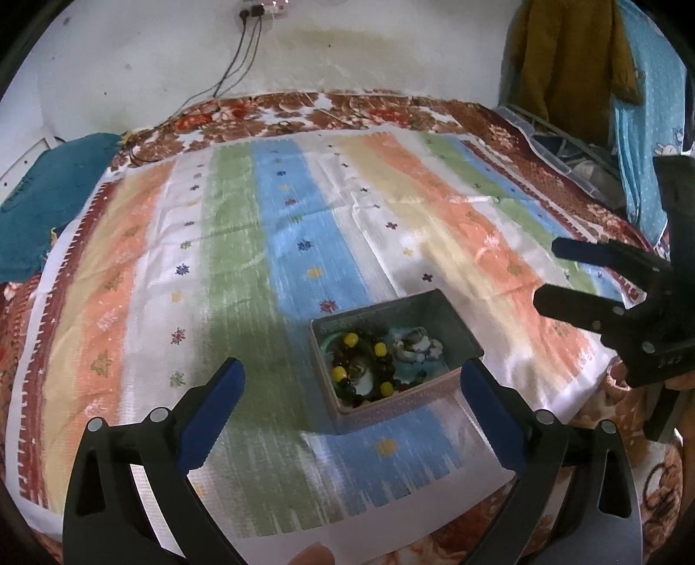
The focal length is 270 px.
How far from the surface at (392, 177) is the surface at (546, 270)?
Approximately 0.37 m
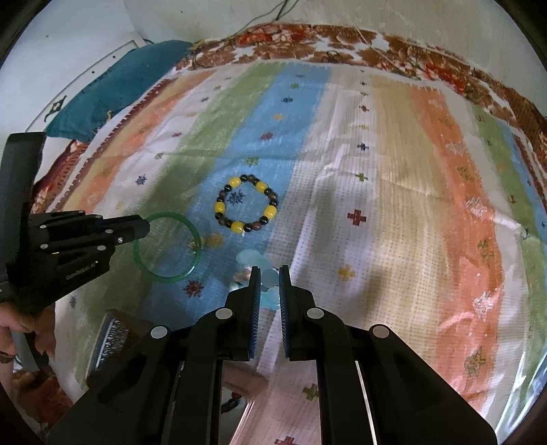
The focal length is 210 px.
How far from the surface at (159, 190) is the surface at (447, 288)?
Approximately 0.39 m
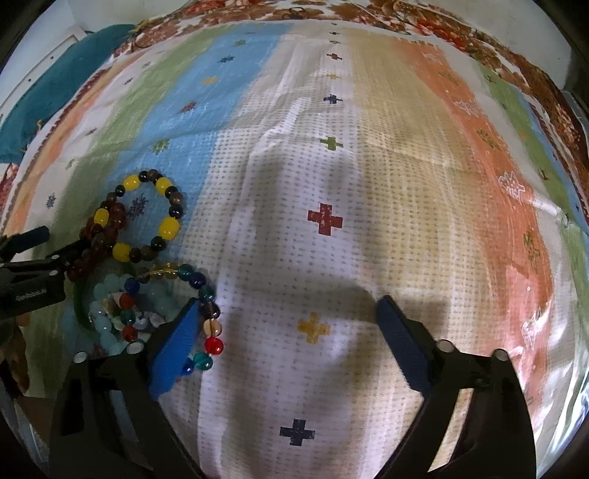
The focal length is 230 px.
How far from the surface at (145, 220) is the surface at (280, 162)?
Approximately 0.10 m
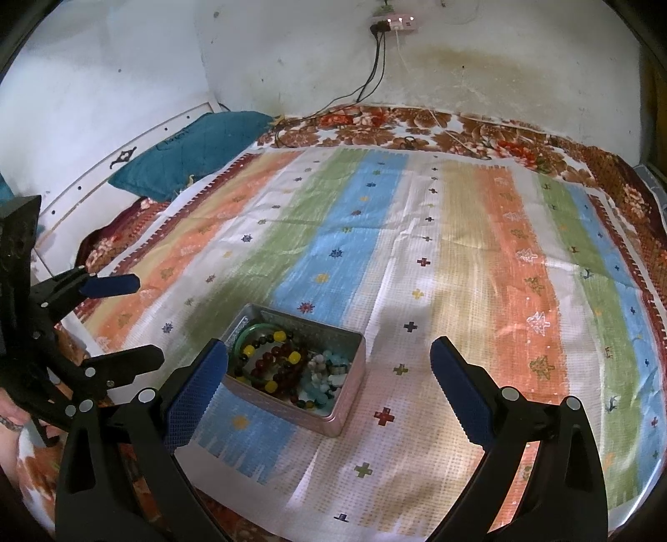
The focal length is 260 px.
How far from the surface at (174, 124) is the surface at (299, 176)?
Approximately 0.83 m
